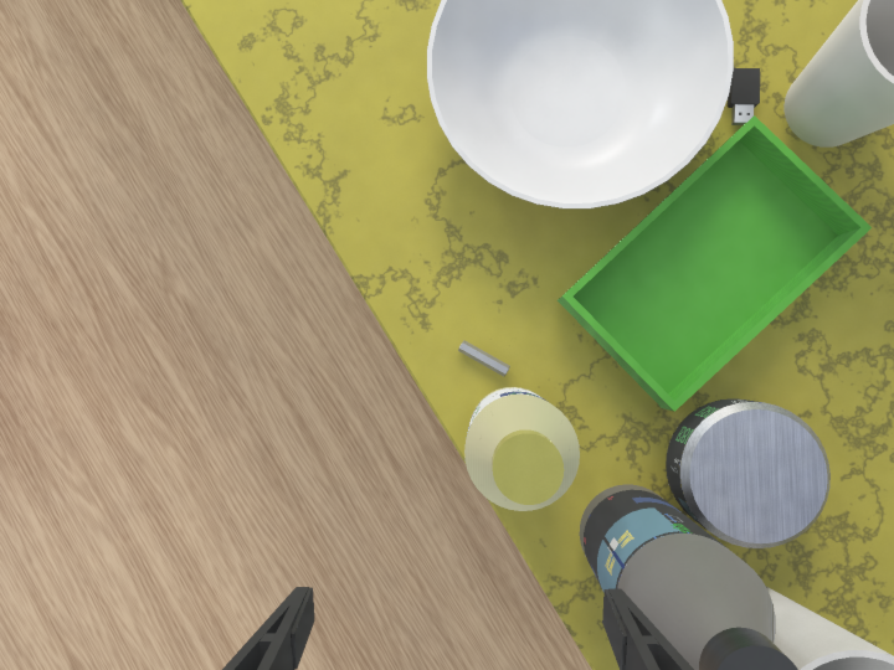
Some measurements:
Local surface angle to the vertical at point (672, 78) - 52°
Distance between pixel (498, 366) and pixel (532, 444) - 13.0 centimeters
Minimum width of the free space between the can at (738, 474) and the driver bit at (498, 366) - 11.2 centimeters
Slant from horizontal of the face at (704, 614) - 62°
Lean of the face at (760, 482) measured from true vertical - 90°
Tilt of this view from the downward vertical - 5°
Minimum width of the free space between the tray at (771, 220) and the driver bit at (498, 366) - 5.3 centimeters
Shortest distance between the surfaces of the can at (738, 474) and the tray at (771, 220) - 1.3 centimeters
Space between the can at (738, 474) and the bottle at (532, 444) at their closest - 7.0 centimeters
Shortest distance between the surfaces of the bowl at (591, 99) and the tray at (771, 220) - 1.5 centimeters
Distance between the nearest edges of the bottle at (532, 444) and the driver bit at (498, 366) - 0.7 centimeters
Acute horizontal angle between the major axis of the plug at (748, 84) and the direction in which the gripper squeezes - 86°
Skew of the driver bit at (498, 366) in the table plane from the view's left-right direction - 30°
